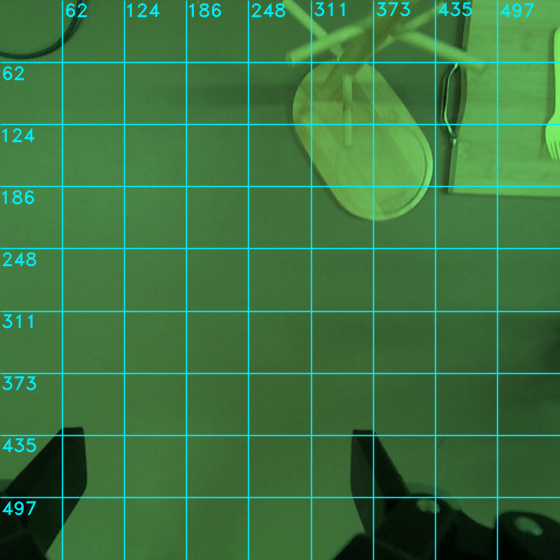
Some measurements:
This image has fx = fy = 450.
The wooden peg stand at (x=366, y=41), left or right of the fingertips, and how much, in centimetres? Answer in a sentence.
In the left-right direction, the wooden peg stand at (x=366, y=41) is displaced from the claw by 11 centimeters right.

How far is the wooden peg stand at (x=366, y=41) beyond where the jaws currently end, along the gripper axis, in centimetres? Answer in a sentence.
Ignoring sideways offset, the wooden peg stand at (x=366, y=41) is ahead of the fingertips along the approach axis by 23 centimeters.

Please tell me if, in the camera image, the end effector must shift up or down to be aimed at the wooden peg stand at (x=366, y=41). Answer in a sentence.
Seen from the hand camera, aiming at the wooden peg stand at (x=366, y=41) calls for a shift up.

